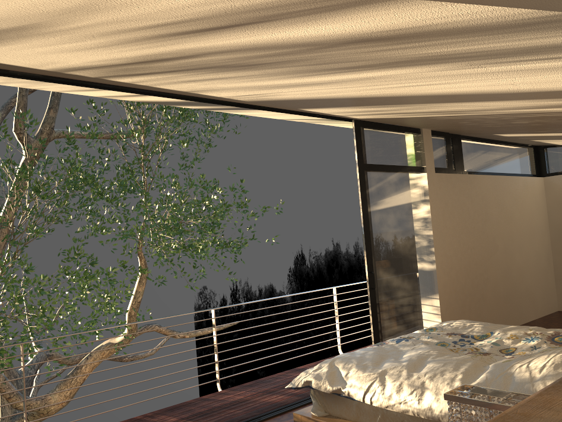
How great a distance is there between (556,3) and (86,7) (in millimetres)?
1620

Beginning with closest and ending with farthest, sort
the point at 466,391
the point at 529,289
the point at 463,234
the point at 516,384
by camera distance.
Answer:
1. the point at 466,391
2. the point at 516,384
3. the point at 463,234
4. the point at 529,289

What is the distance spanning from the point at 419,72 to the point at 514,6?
3.58 feet

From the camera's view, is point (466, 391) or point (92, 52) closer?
point (466, 391)

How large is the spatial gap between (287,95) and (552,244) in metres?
5.62

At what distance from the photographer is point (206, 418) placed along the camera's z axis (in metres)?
4.25

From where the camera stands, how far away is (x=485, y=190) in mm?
6467

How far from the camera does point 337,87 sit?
10.9 feet

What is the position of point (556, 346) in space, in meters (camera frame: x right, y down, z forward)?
(1.66, 0.82, 3.07)

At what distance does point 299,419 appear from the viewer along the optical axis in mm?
3322

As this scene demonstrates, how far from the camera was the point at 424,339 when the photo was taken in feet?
11.9

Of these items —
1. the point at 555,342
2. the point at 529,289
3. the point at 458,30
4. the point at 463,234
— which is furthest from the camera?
the point at 529,289

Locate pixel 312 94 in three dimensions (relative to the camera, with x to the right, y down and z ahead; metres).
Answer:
(0.22, -0.82, 3.67)

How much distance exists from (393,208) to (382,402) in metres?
2.76

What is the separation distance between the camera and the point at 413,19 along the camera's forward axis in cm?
188

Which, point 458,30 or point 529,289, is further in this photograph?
point 529,289

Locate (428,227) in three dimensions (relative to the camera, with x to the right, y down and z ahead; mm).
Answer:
(1624, 186, 5675)

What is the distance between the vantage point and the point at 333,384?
315 cm

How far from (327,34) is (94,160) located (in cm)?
605

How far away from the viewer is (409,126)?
18.2ft

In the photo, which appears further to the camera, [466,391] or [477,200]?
[477,200]

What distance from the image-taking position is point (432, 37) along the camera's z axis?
210cm

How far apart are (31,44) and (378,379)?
8.08ft
